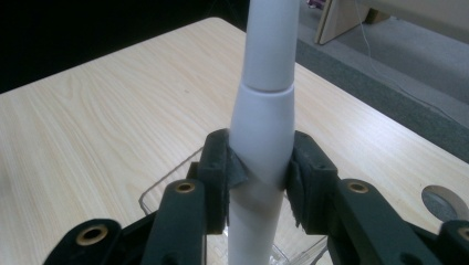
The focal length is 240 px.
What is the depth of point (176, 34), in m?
0.498
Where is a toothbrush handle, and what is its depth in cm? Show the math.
Position in the image: (263, 126)
Endpoints: (229, 131), (293, 133)
Apparent size = √((293 − 229)² + (133 − 131)²) = 64 px
Real size ≈ 2.3 cm
Depth = focal length × real size ÷ apparent size = 240 × 2.3 ÷ 64 = 8.6 cm
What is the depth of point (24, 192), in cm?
28.1
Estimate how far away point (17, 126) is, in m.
0.342
